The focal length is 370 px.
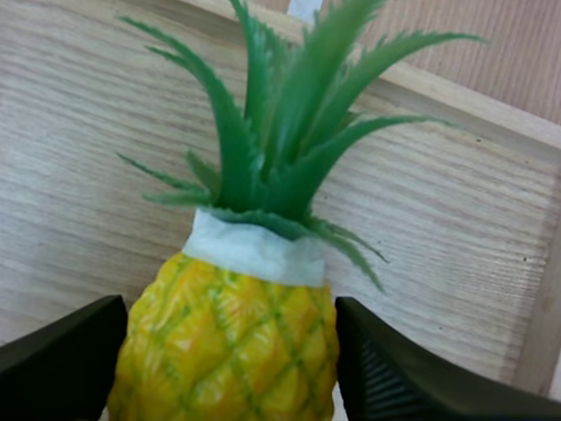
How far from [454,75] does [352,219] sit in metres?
0.075

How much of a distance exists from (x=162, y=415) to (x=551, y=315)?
14.5 centimetres

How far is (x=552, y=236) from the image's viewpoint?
151mm

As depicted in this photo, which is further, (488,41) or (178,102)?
(488,41)

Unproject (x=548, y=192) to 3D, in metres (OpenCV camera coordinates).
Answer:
(0.108, -0.007, 0.150)

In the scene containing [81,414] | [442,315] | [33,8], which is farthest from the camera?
[442,315]

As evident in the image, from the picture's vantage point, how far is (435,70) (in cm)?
15.1

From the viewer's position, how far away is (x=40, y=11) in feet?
0.388

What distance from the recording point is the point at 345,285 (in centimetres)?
13.8

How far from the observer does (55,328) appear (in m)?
0.085

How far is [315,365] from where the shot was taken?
86mm

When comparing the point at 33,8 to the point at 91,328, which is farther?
the point at 33,8

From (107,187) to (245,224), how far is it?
61 mm

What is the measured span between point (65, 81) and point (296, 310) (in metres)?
0.105

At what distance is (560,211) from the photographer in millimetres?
151

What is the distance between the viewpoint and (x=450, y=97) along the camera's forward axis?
12.6cm

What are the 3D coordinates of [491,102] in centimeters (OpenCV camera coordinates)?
(7.3, -3.7, 12.9)

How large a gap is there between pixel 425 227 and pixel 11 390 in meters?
0.132

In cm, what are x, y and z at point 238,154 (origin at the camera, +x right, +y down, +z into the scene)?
(-0.9, -1.2, 8.3)

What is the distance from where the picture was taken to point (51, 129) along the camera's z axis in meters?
0.120

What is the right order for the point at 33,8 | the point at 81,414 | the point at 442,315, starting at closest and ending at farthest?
the point at 81,414 < the point at 33,8 < the point at 442,315

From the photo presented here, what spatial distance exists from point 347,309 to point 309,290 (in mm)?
19

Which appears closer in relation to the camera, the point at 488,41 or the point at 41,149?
the point at 41,149
